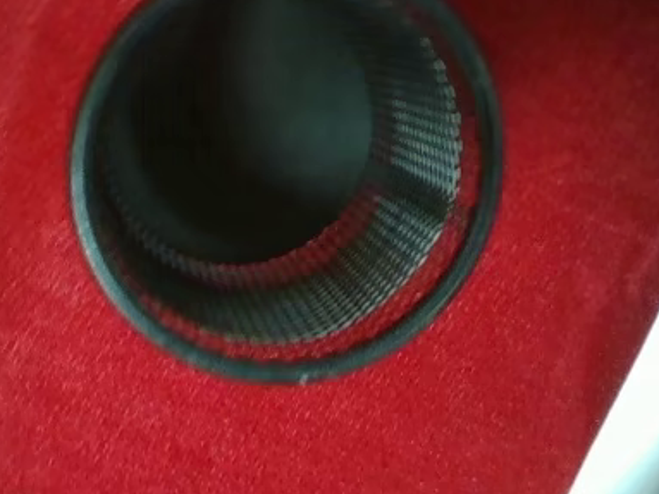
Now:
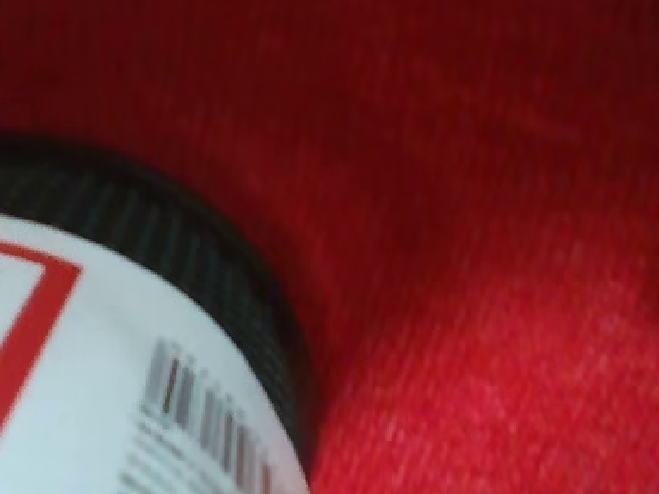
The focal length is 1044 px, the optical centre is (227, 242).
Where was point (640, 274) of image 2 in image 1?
[536, 129]
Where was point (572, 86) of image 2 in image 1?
[522, 26]
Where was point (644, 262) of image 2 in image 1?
[538, 123]
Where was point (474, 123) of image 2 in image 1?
[476, 32]
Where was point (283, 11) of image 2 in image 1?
out of view
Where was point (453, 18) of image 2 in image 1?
out of view
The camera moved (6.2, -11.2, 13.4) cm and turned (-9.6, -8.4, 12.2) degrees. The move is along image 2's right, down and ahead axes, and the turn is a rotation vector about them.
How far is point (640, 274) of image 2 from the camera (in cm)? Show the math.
In image 1: (536, 129)
Lens distortion: small
Without the rotation = (536, 129) rotated by (9.6, 8.4, -12.2) degrees = (672, -151)
Disparity in y = -151 − 274 = -425 px
Pixels from centre = -151 − 242 = -393 px
Depth = (focal length × move down − pixels from centre × move ahead) ÷ disparity = (1044 × (-11.2) − (-393) × 13.4) ÷ (-425) = (-11692.8 − (-5266.2)) ÷ (-425) = -6426.6 ÷ (-425) = 15.1 cm
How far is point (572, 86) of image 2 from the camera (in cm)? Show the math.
In image 1: (522, 26)
Lens distortion: small
Without the rotation = (522, 26) rotated by (9.6, 8.4, -12.2) degrees = (638, -264)
Disparity in y = -264 − 86 = -350 px
Pixels from centre = -264 − 242 = -506 px
Depth = (focal length × move down − pixels from centre × move ahead) ÷ disparity = (1044 × (-11.2) − (-506) × 13.4) ÷ (-350) = (-11692.8 − (-6780.4)) ÷ (-350) = -4912.4 ÷ (-350) = 14.0 cm
